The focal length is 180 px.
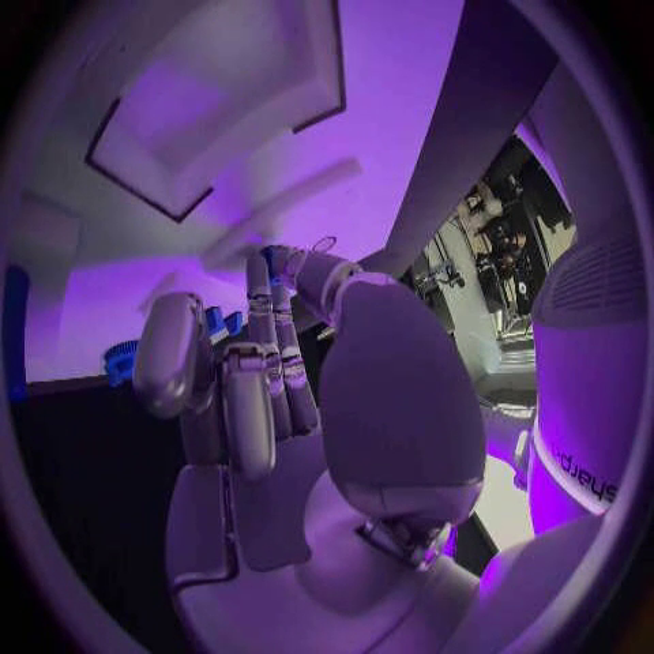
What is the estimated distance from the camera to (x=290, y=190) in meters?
0.087

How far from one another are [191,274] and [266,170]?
0.077m

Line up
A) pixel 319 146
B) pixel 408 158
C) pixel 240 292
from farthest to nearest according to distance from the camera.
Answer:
pixel 240 292 > pixel 408 158 > pixel 319 146

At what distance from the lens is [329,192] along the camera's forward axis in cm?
9.9

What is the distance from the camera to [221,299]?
152 mm

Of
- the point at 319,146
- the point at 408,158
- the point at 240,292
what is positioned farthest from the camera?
the point at 240,292

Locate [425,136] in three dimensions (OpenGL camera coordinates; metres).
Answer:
(0.069, 0.101, -0.086)

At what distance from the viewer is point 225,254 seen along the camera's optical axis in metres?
0.106

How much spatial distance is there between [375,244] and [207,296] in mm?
196

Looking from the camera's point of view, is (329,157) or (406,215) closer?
(329,157)

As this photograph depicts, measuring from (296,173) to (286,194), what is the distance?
0.012 m

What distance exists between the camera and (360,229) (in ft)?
0.546

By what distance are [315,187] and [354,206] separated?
0.158 ft

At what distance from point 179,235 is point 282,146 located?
6.2 cm

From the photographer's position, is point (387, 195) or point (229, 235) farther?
point (387, 195)

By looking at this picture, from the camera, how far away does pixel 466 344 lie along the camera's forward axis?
92.31 inches

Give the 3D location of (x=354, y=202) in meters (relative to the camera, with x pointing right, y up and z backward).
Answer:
(0.024, 0.073, -0.123)

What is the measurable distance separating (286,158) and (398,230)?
0.640 ft

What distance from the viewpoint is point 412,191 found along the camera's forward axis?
145mm

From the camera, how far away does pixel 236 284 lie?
0.472 feet

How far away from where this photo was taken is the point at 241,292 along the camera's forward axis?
0.533ft

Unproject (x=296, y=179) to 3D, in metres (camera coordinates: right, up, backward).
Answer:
(-0.013, 0.060, -0.082)

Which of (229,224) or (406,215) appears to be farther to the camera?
(406,215)
